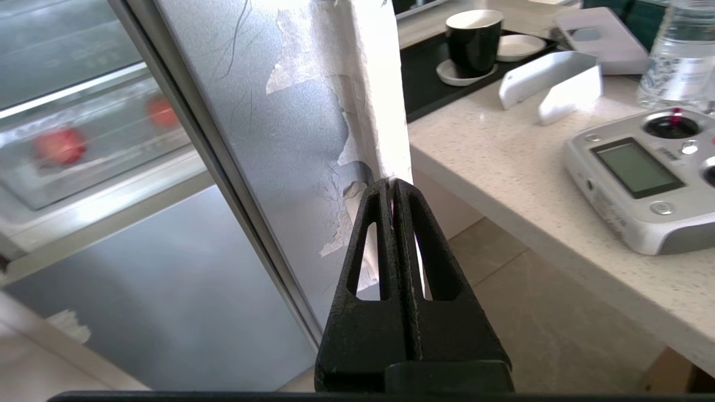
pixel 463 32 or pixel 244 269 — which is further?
pixel 244 269

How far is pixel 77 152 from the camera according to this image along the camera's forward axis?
633 millimetres

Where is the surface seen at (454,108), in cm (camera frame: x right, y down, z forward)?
(16.1, -15.6, 60.0)

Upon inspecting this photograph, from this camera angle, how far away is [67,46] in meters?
0.556

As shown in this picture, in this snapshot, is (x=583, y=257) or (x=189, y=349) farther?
(x=189, y=349)

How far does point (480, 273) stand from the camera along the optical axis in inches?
52.38

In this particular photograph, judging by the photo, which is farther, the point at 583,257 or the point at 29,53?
the point at 29,53

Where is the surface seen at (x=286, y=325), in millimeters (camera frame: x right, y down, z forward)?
(-202, 347, 1021)

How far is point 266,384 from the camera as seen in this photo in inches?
43.83

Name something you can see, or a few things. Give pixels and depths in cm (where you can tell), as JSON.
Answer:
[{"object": "grey remote controller", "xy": [642, 178], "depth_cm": 34.9}, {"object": "open fridge door", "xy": [313, 111]}, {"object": "water bottle", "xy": [678, 49]}, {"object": "stone counter", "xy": [530, 168], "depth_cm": 45.6}, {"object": "black mug", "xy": [473, 42], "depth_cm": 60.2}]

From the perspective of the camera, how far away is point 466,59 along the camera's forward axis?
62.7 cm

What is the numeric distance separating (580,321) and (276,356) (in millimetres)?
956

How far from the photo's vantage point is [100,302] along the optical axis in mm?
707

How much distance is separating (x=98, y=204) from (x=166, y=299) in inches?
9.64

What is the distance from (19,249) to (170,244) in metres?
0.241

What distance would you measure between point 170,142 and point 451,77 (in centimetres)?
54.2

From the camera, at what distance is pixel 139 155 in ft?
2.208

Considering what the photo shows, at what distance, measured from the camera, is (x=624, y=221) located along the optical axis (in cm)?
33.7
